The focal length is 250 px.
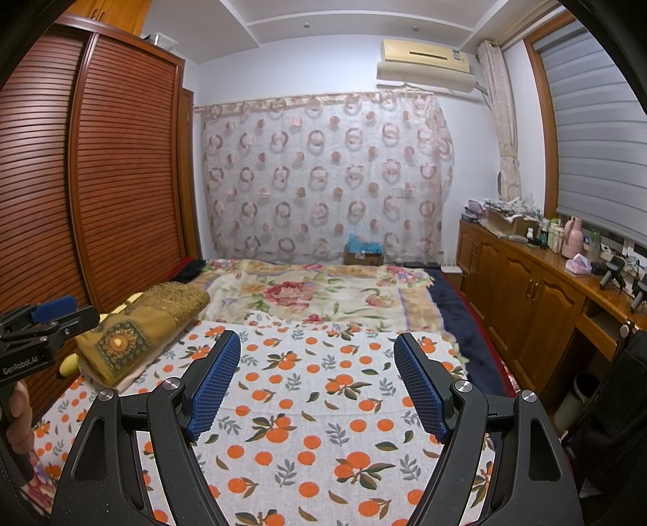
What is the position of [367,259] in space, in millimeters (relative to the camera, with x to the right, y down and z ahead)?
(400, -75, 1955)

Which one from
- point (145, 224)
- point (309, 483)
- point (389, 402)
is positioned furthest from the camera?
point (145, 224)

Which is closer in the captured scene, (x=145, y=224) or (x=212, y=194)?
(x=145, y=224)

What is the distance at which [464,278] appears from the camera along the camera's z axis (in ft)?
6.345

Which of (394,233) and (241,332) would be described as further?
(394,233)

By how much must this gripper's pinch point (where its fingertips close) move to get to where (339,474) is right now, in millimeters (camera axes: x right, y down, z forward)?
(24, 190, 75)

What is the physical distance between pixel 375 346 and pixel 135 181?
120.7 cm

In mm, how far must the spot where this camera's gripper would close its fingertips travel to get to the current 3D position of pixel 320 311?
965

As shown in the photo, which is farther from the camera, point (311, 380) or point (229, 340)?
point (311, 380)

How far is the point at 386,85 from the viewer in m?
1.652

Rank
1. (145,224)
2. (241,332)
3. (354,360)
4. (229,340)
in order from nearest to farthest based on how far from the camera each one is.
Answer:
(229,340) → (354,360) → (241,332) → (145,224)

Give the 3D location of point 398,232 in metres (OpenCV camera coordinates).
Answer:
(0.705, -0.314, 2.074)

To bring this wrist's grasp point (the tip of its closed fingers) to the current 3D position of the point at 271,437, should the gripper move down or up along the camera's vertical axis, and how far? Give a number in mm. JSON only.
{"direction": "down", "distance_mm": 171}

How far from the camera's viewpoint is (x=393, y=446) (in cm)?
23.2

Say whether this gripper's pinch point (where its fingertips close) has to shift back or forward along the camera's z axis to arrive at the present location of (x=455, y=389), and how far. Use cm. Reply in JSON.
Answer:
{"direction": "back", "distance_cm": 6.0}

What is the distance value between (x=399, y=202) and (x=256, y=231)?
4.281 ft

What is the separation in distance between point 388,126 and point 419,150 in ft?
1.084

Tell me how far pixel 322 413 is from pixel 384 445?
0.094 meters

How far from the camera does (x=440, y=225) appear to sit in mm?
1984

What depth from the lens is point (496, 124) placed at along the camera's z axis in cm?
139.1

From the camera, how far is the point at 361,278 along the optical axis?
1380 mm

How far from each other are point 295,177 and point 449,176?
1.358 metres

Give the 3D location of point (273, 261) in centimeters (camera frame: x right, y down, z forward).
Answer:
(-40.4, -6.2, 232.2)

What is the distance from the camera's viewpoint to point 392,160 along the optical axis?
189.2 cm

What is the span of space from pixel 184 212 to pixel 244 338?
119.3 centimetres

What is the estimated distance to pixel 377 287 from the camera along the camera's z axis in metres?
1.271

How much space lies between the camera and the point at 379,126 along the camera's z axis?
1805 millimetres
